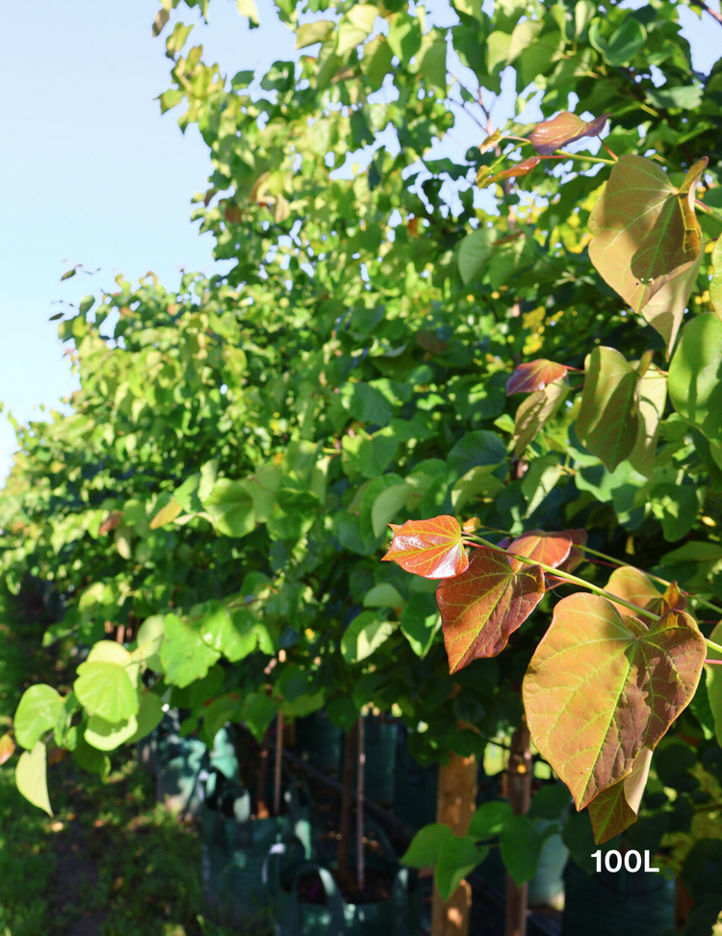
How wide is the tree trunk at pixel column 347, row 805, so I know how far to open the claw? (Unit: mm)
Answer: 36 mm
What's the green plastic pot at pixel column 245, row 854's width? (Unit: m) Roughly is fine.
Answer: 0.43 m
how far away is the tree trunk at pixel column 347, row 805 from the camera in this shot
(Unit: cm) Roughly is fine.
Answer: 285 cm
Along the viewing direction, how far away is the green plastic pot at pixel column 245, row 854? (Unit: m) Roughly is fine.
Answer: 3.05 m
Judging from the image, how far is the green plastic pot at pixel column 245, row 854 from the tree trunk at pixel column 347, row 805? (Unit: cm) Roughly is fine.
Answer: 45 cm
